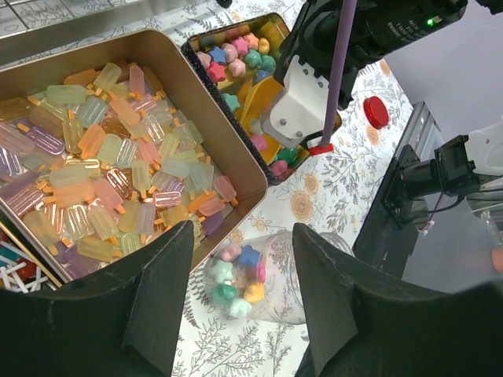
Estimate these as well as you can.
In 3D, how far are the fingertips from the jar?
[a] 20.6 centimetres
[b] 5.8 centimetres
[c] 13.5 centimetres
[d] 8.9 centimetres

[c] 13.5 centimetres

Would moving the gripper 20 centimetres in its pointing direction leave it still before the blue star candy near (217, 53)?
[a] No
[b] Yes

[b] Yes

aim check on the blue star candy near (217, 53), tolerance 3.5 centimetres
[a] Yes
[b] No

[b] No

